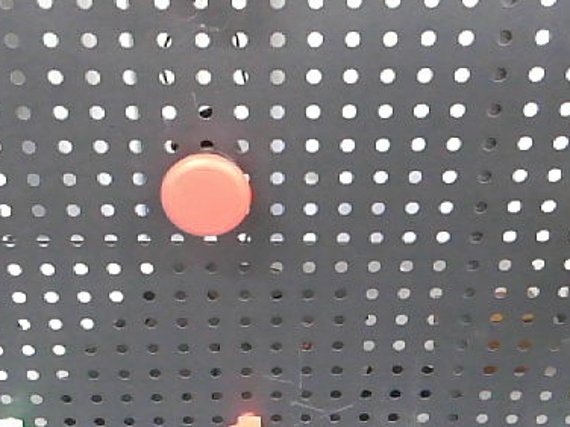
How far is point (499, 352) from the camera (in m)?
0.39
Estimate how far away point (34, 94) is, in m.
0.32
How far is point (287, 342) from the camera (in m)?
0.38
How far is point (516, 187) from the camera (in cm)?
34.4
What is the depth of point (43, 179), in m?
0.34
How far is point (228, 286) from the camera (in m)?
0.37
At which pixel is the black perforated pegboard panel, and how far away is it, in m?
(149, 233), 0.353 m
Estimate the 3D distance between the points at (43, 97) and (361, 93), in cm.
13.8
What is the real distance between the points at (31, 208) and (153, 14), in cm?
10.7
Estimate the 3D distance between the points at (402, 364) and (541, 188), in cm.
11.4
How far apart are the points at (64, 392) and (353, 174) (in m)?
0.19
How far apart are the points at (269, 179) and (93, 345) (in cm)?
12.7
